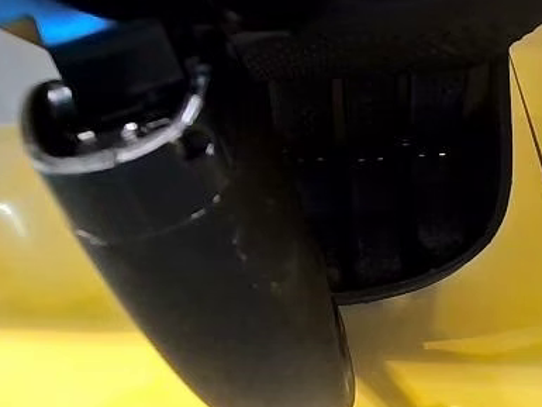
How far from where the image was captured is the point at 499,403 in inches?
3.87

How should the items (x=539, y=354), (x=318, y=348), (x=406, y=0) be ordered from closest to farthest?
(x=406, y=0) → (x=318, y=348) → (x=539, y=354)

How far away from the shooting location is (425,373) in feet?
0.363

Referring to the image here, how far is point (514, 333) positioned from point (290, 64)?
10.0cm

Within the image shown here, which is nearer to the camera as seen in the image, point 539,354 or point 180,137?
point 180,137

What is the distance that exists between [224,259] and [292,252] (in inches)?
0.47

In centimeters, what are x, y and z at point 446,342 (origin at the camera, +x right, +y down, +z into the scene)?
(5.1, 4.0, 11.5)

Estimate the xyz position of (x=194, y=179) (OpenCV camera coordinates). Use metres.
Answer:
(-0.008, -0.003, 0.050)

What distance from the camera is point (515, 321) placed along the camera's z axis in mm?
113

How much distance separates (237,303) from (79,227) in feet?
0.070

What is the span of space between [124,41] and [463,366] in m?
0.109

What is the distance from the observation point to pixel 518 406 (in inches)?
3.78

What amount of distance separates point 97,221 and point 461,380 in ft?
0.327

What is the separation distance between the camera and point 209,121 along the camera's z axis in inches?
2.00

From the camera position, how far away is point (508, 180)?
0.304 feet

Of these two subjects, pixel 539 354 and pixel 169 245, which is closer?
pixel 169 245

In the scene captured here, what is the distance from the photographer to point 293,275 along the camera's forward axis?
0.207 feet

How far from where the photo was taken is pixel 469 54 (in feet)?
0.192

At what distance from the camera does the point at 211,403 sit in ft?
0.234

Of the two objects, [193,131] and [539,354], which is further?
[539,354]

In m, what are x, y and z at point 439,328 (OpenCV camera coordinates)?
(0.050, 0.037, 0.119)

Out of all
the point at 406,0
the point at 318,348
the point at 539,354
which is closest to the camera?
the point at 406,0
